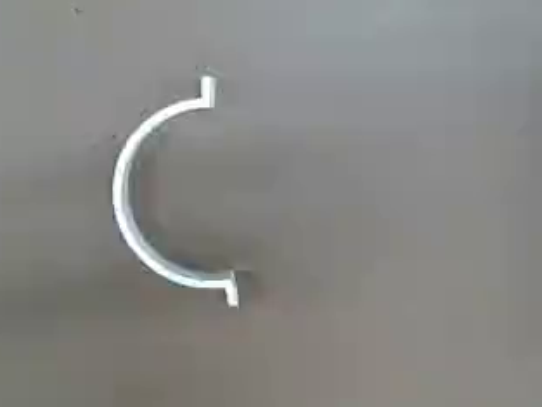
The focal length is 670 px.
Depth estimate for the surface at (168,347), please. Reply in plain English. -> The range from the camera to the surface at (168,347) is 60.6 centimetres.
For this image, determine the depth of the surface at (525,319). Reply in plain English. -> Measured from the camera, the surface at (525,319) is 59.5 centimetres away.
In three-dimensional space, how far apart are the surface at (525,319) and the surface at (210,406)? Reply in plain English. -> A string stretched from the surface at (525,319) to the surface at (210,406) would measure 29.6 centimetres.
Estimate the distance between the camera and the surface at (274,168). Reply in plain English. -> The z-distance from the camera to the surface at (274,168) is 57.3 centimetres.
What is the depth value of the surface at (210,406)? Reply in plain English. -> Seen from the camera, the surface at (210,406) lies at a depth of 61.7 centimetres.
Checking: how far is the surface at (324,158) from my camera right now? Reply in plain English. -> The surface at (324,158) sits 57.0 centimetres from the camera.
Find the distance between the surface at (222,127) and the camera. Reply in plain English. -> The distance between the lens and the surface at (222,127) is 56.7 centimetres.
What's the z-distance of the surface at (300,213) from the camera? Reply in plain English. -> The depth of the surface at (300,213) is 58.0 centimetres.
